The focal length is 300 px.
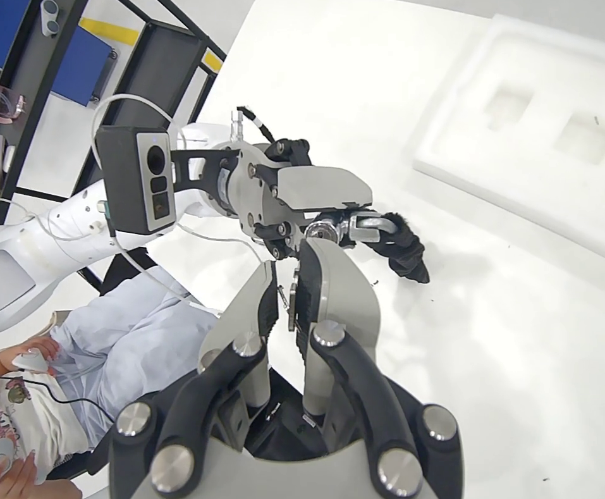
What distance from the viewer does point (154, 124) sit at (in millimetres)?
1028

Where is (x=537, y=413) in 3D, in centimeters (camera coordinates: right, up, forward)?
(28.3, -19.7, 34.0)

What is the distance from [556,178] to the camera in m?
0.335

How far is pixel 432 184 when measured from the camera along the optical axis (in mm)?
424

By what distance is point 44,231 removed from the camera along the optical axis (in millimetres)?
324

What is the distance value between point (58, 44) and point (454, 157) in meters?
0.906

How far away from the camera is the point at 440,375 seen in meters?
0.391

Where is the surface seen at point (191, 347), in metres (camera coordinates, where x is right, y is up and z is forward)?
(-0.258, -0.224, 0.669)

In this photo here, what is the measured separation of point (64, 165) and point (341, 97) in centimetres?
229.5

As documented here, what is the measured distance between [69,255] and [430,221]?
1.495 feet

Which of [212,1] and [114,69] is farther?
[114,69]

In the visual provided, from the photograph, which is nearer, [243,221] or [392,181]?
[243,221]

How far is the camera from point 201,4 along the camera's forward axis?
1660 mm

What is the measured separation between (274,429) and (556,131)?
90.2 cm

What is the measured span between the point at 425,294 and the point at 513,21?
1.181ft

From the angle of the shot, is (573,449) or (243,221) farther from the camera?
(573,449)

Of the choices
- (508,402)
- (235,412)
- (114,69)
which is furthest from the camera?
(114,69)

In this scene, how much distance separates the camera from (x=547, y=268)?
1.168ft

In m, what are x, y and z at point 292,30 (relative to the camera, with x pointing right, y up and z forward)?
(-0.021, 0.400, 0.552)

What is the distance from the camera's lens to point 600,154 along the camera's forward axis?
0.319 metres

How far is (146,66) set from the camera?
1.096 metres

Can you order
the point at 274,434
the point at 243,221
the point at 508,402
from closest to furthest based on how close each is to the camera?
the point at 243,221 < the point at 508,402 < the point at 274,434

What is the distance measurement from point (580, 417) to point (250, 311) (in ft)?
1.449
